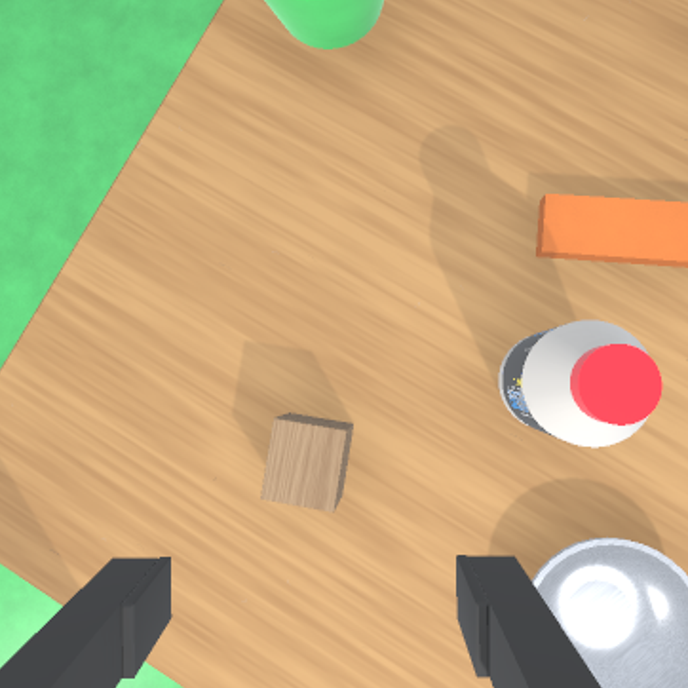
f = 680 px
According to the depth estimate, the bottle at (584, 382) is 250 mm from the camera.
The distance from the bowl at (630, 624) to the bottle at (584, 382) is 185 mm.
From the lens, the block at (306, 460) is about 337 mm away.
